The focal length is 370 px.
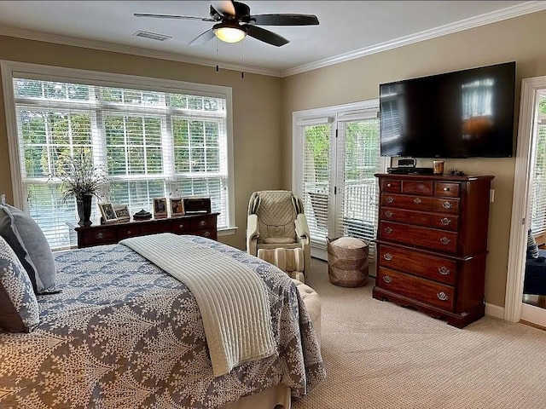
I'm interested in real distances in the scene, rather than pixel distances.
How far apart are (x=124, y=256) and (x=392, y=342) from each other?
88.5 inches

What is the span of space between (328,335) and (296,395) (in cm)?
104

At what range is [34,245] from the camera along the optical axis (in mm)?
1951

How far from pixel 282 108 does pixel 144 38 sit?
2389 mm

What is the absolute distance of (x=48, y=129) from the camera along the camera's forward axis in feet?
13.0

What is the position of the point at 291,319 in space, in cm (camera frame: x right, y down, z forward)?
(11, 67, 215)

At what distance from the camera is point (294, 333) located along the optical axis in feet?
7.03

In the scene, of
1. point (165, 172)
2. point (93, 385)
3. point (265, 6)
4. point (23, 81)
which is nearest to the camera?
point (93, 385)

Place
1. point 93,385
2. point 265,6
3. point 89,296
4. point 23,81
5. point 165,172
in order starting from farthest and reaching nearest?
point 165,172
point 23,81
point 265,6
point 89,296
point 93,385

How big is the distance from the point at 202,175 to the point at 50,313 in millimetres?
3579

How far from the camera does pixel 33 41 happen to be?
12.5 feet

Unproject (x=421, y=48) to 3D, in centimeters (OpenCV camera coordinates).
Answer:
(157, -166, 390)

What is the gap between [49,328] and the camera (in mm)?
1558

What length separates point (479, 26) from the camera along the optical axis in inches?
134

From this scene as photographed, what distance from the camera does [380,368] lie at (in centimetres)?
269

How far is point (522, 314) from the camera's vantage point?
3430 mm

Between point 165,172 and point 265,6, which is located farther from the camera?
point 165,172

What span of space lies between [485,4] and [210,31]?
2301 mm

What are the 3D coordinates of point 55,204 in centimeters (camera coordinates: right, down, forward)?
(-243, 0, 409)

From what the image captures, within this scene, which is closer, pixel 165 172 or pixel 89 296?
pixel 89 296

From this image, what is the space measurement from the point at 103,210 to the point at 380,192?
297 cm

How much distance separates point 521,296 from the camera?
3.38 m

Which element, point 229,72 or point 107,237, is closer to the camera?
point 107,237
